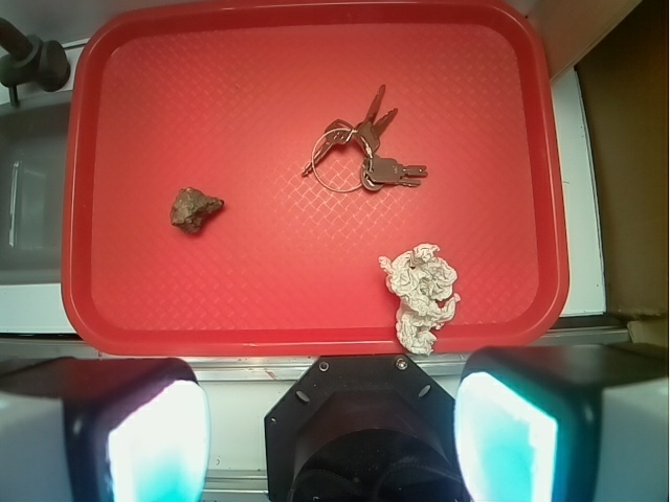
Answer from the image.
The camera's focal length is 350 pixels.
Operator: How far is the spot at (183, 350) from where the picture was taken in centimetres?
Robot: About 26.8 cm from the camera.
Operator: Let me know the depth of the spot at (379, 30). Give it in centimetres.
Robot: 29.7 cm or so.
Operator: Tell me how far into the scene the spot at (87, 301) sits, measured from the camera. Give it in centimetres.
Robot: I'd estimate 27.9 cm.
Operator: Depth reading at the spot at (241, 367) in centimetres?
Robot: I'd estimate 27.8 cm.
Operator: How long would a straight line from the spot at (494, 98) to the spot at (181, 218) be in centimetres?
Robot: Looks like 28.1 cm.
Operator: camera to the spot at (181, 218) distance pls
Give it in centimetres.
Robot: 26.1 cm or so.
